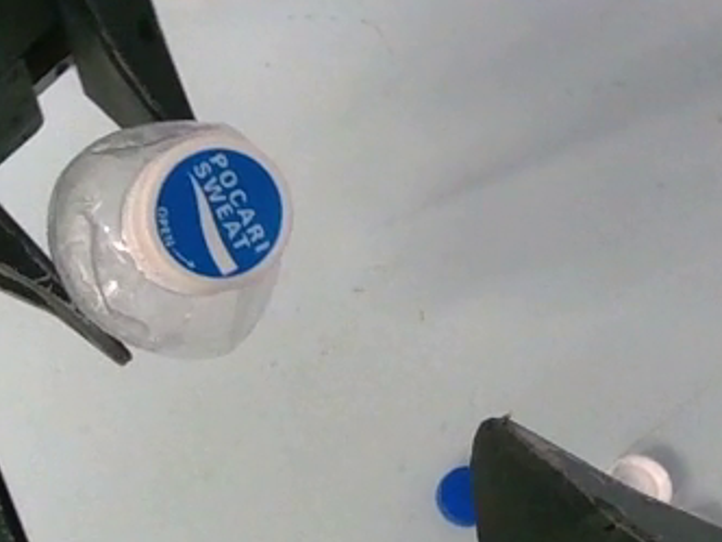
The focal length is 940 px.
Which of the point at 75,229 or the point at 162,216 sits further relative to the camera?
the point at 75,229

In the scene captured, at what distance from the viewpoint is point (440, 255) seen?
0.539 m

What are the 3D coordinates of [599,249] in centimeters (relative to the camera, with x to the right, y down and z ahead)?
(12.9, -1.1, 54.6)

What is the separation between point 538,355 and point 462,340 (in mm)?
41

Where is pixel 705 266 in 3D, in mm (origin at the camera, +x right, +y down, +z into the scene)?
(185, -1, 546)

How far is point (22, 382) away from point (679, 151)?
39.4 cm

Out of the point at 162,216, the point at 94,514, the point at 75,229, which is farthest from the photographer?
the point at 94,514

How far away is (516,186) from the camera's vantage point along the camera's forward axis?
558 mm

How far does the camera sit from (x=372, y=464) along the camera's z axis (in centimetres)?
49.4

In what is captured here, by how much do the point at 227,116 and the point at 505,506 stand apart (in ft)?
1.516

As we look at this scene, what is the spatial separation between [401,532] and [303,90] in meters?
0.265

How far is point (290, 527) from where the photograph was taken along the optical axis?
479 millimetres

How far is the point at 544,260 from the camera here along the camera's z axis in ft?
1.778

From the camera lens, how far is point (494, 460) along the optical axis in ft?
0.445

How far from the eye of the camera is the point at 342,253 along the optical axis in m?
0.536

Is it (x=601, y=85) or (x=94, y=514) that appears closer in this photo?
(x=94, y=514)

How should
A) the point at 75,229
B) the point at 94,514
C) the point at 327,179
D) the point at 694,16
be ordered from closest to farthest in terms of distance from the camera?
the point at 75,229, the point at 94,514, the point at 327,179, the point at 694,16

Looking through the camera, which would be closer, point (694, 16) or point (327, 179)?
point (327, 179)

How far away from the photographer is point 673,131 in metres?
0.576

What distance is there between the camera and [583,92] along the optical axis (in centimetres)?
58.2

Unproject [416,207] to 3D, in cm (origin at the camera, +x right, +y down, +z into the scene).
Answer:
(2.9, -3.5, 54.9)

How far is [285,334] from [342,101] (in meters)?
0.150
